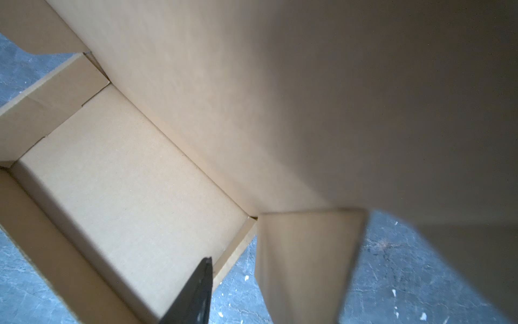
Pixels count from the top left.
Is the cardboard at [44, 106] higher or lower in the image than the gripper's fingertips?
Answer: higher
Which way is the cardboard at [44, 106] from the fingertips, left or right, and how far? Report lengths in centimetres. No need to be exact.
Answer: left 23 centimetres
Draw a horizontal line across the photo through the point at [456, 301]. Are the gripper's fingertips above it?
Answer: yes
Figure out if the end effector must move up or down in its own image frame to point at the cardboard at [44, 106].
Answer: up
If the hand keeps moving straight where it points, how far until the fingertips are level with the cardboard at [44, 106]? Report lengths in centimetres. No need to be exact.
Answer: 14 centimetres
